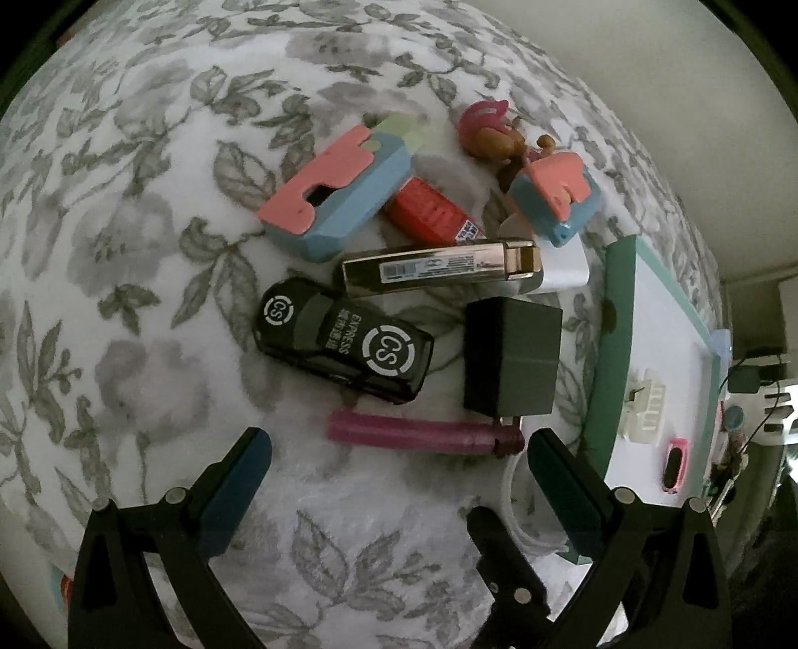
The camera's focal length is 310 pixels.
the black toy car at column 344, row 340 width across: 3.1 cm
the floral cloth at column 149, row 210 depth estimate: 10.3 cm
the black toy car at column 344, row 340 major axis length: 6.9 cm
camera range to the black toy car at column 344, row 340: 10.3 cm
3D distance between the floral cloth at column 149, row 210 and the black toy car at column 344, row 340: 12.2 cm
